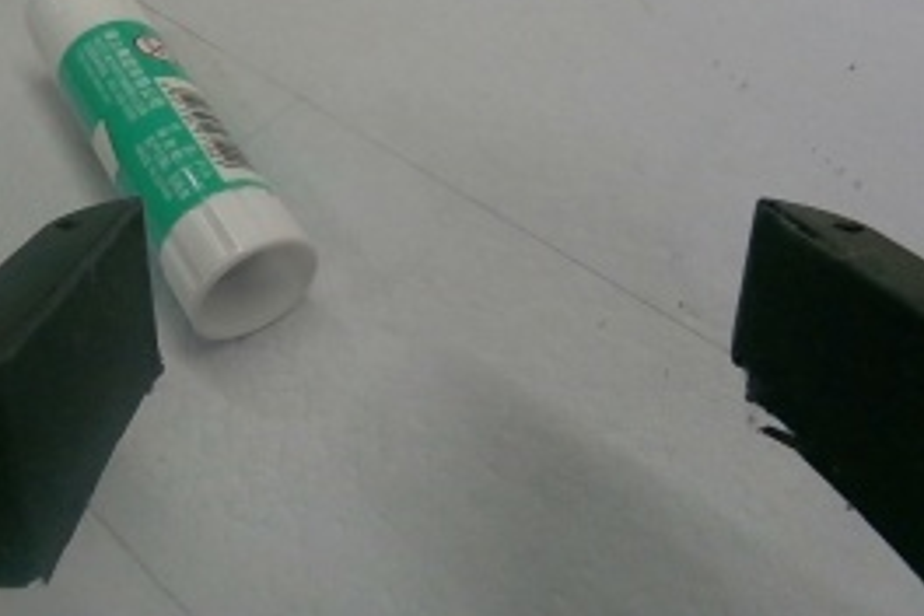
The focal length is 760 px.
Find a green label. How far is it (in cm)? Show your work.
Position in the image: (173, 159)
Edges: (102, 156), (198, 92)
Span in the image = sqrt((198 - 102)**2 + (156 - 92)**2) = 115 px
True span ~ 2.3 cm
Distance = focal length * true span / span in the image = 760 * 2.3 / 115 = 15.2 cm
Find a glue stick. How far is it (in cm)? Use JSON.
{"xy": [232, 243], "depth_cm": 12.8}
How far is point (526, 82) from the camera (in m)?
0.188
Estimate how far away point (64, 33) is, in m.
0.165
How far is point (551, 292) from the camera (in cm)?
15.1
